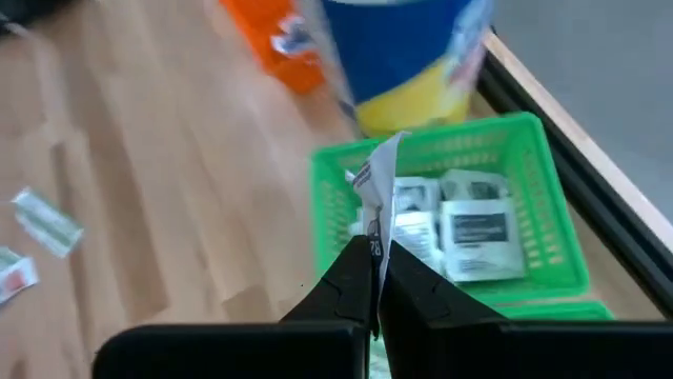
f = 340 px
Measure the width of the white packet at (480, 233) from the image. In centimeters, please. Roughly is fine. roughly 5 cm
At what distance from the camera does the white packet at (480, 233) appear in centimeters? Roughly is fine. roughly 23 cm
